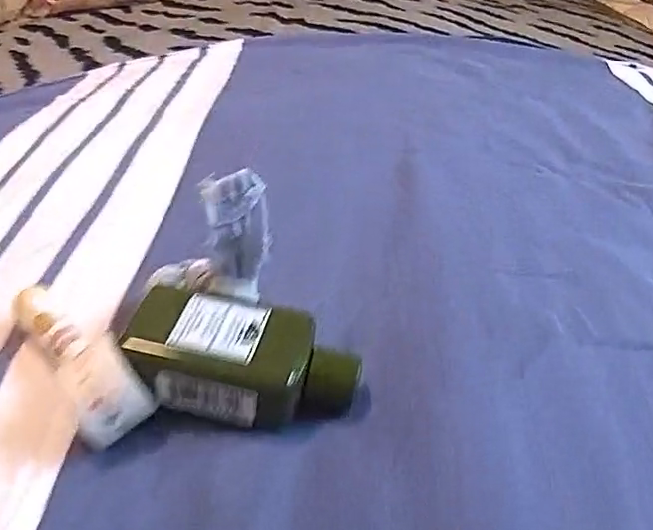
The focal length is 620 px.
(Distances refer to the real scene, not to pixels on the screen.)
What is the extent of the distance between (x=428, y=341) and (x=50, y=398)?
0.499 feet

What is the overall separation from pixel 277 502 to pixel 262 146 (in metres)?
0.296

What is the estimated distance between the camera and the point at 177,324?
8.13 inches

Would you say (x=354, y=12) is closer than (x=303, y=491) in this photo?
No

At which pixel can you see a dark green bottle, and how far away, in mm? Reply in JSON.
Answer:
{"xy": [228, 368], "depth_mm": 195}

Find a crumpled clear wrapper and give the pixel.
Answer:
(236, 224)

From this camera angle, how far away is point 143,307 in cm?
21.5

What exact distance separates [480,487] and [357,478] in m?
0.039

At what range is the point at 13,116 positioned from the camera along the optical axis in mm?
601

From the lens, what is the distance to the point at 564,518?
16.6 centimetres

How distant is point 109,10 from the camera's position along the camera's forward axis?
1278 millimetres

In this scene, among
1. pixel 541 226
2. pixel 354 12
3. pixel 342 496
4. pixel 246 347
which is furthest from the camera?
pixel 354 12

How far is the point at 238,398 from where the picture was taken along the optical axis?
0.197m

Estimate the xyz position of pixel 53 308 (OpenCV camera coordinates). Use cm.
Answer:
(-11.5, 1.5, 24.3)

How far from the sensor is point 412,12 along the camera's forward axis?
95.5 cm

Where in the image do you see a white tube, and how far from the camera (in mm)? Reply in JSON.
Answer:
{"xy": [85, 368], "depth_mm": 195}

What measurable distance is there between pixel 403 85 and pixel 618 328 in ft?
1.176

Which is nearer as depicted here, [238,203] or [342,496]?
[342,496]

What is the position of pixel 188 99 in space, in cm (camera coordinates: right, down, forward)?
(-12.1, -15.8, 54.9)

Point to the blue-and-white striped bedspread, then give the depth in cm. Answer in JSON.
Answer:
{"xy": [538, 314], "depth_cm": 25.7}

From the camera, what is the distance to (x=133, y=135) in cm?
48.0
